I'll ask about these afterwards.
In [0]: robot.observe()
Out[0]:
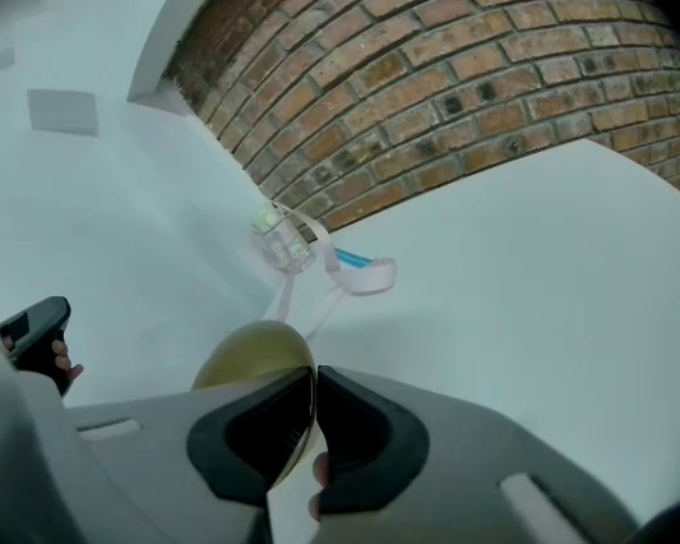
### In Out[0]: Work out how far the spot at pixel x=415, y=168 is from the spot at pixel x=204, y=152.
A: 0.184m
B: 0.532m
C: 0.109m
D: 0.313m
B

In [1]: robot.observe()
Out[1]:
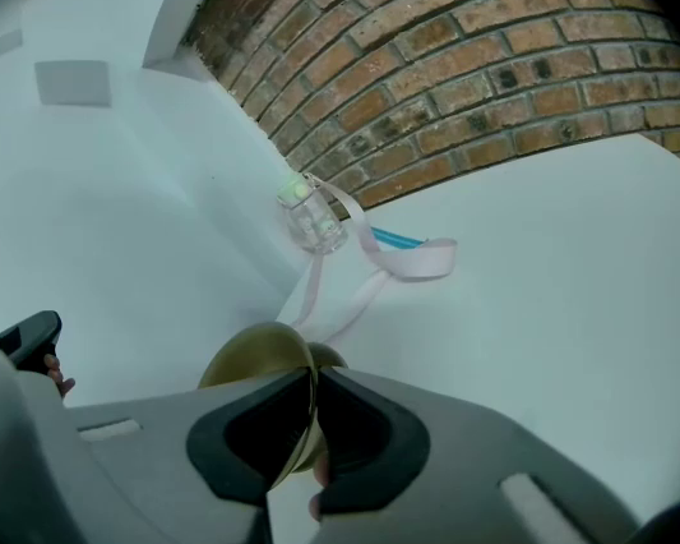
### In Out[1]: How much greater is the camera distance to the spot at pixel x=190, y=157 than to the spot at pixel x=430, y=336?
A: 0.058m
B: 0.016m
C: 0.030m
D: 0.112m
D

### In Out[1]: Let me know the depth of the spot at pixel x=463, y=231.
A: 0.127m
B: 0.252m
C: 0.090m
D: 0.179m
B

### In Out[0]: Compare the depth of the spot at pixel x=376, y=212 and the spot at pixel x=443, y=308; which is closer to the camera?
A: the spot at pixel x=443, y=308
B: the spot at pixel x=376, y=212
A

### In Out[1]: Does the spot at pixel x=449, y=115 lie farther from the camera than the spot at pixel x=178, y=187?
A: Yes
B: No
B

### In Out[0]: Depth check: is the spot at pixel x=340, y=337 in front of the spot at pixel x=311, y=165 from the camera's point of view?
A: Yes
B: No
A

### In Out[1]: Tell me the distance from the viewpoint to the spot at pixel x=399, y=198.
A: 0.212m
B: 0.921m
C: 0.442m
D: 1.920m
C

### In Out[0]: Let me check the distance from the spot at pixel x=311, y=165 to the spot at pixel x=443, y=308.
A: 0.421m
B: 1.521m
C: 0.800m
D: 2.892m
A

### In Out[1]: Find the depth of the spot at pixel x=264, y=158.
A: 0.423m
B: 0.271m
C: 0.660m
A

